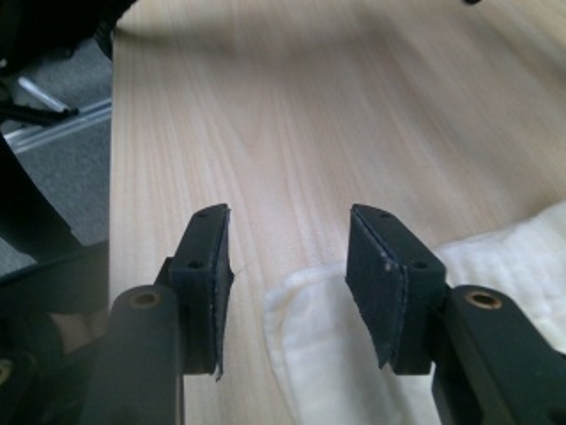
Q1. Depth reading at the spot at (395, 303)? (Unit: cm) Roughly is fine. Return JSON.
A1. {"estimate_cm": 7}

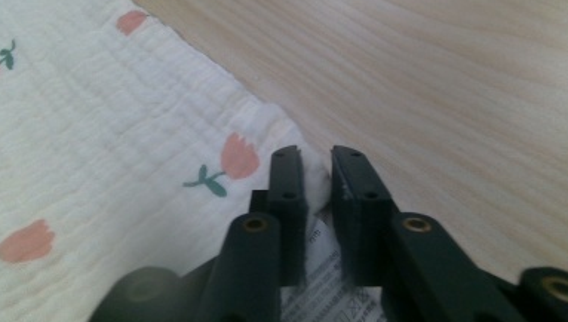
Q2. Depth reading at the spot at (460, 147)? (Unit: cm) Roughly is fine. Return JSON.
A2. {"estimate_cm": 12}

